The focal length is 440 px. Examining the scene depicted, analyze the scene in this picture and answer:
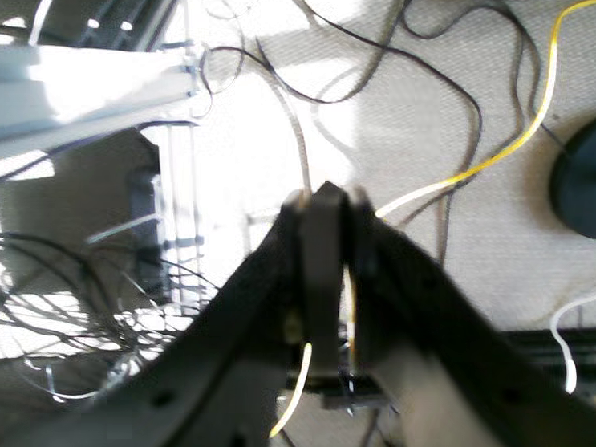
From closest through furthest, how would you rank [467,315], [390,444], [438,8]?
1. [467,315]
2. [438,8]
3. [390,444]

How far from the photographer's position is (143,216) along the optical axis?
703 millimetres

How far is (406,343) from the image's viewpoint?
7.7 cm

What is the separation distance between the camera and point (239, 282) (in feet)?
0.284

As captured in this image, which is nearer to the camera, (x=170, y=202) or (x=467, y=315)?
(x=467, y=315)

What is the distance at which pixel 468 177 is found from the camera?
0.719 m

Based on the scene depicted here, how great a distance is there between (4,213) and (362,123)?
59.8 centimetres

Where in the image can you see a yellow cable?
(551, 76)

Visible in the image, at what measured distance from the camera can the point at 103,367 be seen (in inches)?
33.51

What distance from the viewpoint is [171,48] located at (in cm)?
52.4

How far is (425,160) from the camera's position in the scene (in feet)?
2.339

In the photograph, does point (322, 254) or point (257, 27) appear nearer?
point (322, 254)

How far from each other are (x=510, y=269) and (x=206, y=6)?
66.2 cm

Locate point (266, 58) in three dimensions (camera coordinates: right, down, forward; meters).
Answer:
(-0.044, -0.243, 0.670)

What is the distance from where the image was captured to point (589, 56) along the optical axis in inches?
25.66

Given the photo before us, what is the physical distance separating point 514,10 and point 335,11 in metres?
0.266

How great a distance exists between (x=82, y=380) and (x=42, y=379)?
7.4 centimetres

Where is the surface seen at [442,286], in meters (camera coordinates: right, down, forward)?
(0.027, 0.012, 0.080)
